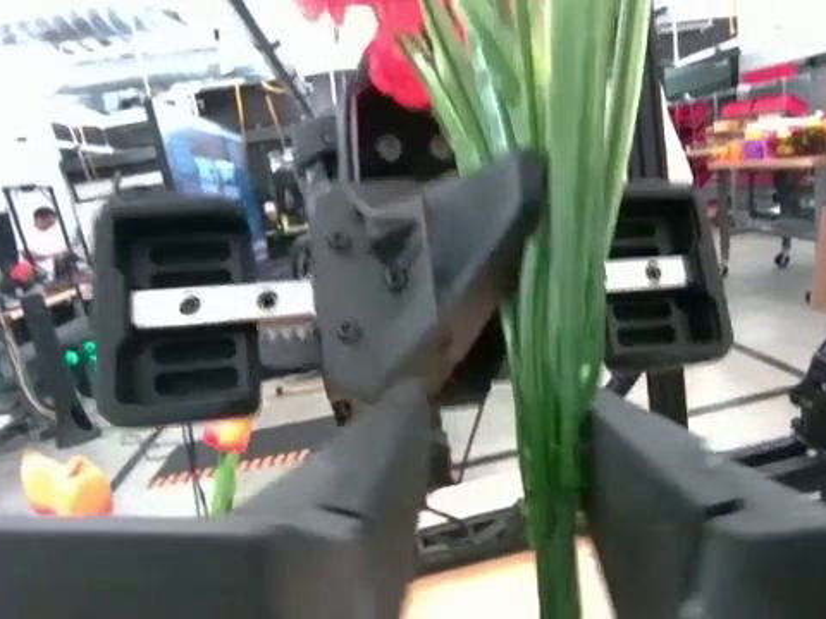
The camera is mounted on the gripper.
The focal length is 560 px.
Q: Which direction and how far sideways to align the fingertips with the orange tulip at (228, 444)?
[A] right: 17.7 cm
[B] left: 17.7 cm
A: B
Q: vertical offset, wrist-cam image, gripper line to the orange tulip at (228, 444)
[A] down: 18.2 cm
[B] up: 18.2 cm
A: A
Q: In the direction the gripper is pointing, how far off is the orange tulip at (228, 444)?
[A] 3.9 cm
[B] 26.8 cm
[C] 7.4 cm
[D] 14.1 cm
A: B
